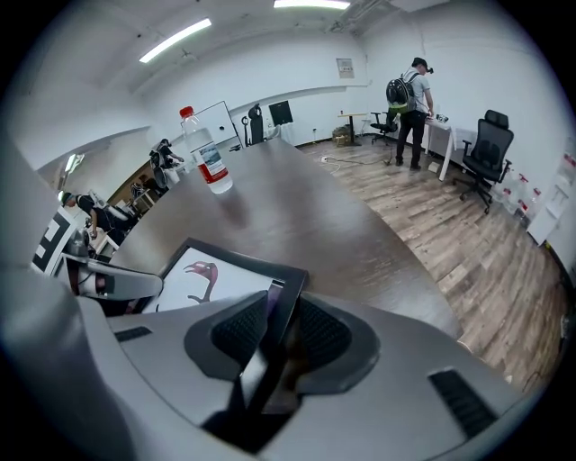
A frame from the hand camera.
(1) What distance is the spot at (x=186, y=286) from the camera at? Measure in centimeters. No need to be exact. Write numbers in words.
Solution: thirteen centimetres
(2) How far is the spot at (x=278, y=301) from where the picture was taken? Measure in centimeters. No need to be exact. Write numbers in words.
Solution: ten centimetres
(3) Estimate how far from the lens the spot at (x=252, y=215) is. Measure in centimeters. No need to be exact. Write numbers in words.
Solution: twenty-two centimetres
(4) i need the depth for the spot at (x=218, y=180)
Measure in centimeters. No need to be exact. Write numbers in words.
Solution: thirty-one centimetres
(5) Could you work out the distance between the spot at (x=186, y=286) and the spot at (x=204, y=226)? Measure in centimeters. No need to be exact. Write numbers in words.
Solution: thirteen centimetres
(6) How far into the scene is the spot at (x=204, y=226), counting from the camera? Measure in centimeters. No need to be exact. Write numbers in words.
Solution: twenty-four centimetres
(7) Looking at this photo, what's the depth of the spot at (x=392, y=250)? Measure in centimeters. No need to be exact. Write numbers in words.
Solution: twelve centimetres
